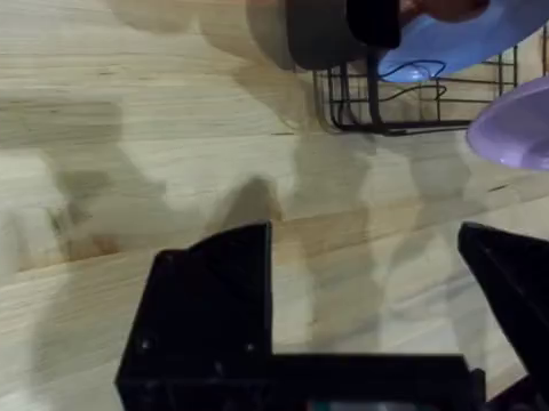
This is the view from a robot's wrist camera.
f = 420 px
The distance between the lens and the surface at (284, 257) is 44 centimeters.
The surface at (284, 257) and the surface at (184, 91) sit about 19 centimeters from each other.
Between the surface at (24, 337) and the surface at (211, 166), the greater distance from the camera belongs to the surface at (211, 166).
